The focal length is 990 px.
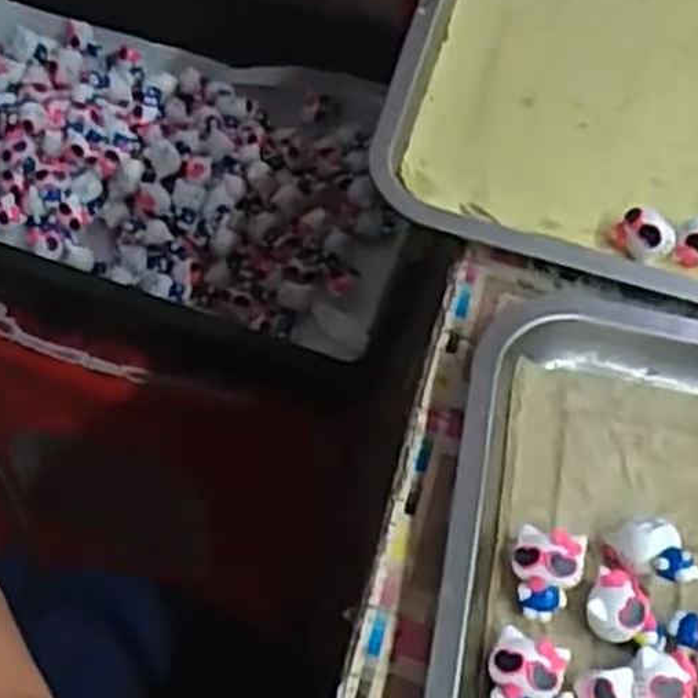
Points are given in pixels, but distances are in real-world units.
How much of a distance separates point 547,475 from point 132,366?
0.361m

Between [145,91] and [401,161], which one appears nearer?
[401,161]

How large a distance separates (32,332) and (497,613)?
0.441 metres

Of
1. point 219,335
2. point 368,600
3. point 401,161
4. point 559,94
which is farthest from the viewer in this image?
point 219,335

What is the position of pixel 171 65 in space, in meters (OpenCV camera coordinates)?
(-0.148, -0.235, 0.830)

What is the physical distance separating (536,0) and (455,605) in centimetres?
34.7

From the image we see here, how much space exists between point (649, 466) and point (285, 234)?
380 mm

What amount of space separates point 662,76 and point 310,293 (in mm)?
277

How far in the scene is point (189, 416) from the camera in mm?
693

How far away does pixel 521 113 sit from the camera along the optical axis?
1.705 ft

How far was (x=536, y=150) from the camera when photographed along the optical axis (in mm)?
509

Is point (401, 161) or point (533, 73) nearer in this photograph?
point (401, 161)

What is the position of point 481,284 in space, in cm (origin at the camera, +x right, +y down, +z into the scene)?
(6.0, -2.9, 45.9)

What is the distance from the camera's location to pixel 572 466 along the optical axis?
1.369 ft

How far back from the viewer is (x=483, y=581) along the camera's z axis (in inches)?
14.95

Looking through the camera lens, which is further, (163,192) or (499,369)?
(163,192)

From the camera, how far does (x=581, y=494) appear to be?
40.8 centimetres

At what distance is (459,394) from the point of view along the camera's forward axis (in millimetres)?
424

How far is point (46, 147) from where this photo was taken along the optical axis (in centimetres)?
74.1

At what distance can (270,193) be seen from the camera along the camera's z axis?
2.391 feet

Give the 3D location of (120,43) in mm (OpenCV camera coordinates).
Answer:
(-191, -254, 832)

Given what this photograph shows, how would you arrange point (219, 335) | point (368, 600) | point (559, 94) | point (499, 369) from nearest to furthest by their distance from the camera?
1. point (368, 600)
2. point (499, 369)
3. point (559, 94)
4. point (219, 335)

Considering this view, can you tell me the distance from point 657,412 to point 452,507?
102mm
